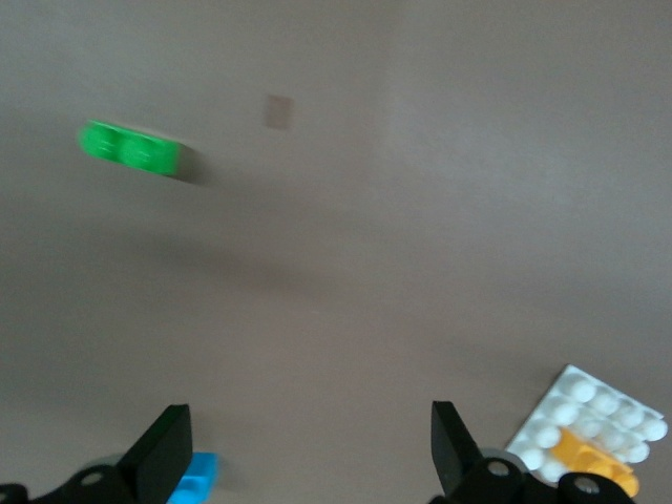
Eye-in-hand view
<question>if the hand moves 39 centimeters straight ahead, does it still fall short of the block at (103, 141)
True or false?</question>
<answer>false</answer>
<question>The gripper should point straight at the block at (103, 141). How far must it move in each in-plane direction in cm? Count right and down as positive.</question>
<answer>(-18.7, -14.3)</answer>
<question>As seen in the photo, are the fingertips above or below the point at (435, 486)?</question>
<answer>above</answer>
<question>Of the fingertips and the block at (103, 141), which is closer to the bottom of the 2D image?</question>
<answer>the fingertips</answer>
